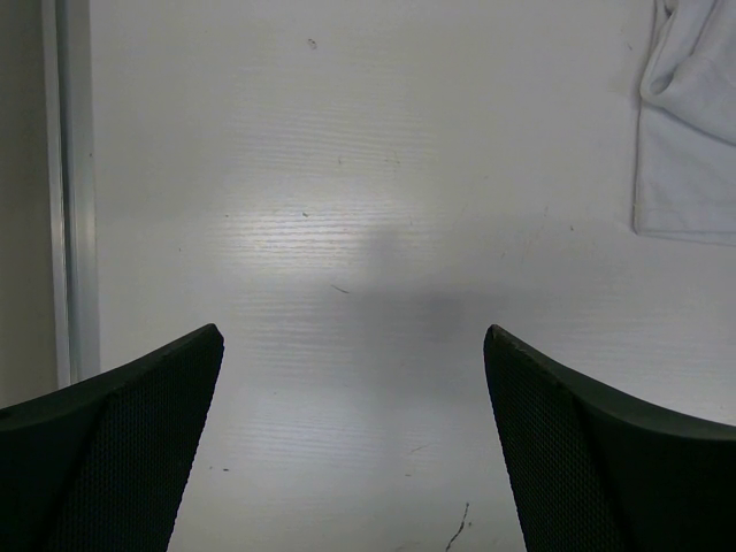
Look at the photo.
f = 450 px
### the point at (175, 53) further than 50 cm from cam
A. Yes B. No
B. No

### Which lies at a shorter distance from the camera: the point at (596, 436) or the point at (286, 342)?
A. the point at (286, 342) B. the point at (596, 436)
B. the point at (596, 436)

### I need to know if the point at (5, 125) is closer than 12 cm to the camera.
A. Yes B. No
B. No

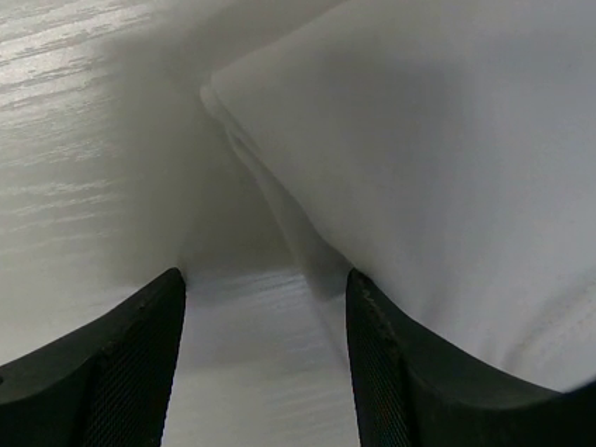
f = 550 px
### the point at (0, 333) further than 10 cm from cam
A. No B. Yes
B. Yes

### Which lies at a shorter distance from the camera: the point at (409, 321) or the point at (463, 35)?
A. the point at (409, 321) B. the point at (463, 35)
A. the point at (409, 321)

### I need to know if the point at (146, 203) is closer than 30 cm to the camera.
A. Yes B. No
A. Yes

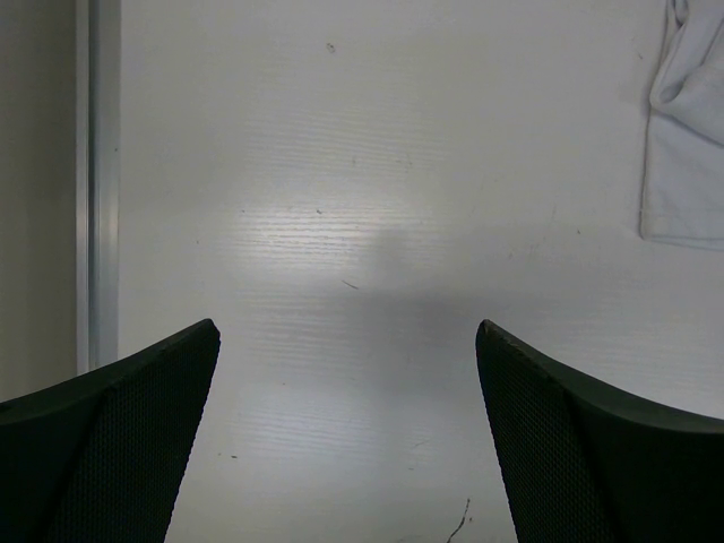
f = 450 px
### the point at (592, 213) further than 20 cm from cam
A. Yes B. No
A. Yes

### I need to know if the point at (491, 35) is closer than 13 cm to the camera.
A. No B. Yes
A. No

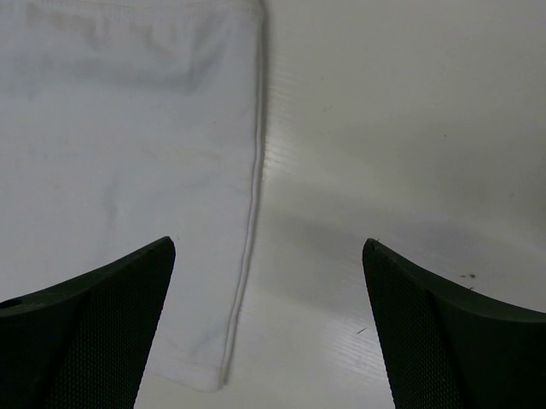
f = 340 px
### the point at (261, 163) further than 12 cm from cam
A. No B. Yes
B. Yes

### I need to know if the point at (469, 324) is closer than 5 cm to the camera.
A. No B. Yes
A. No

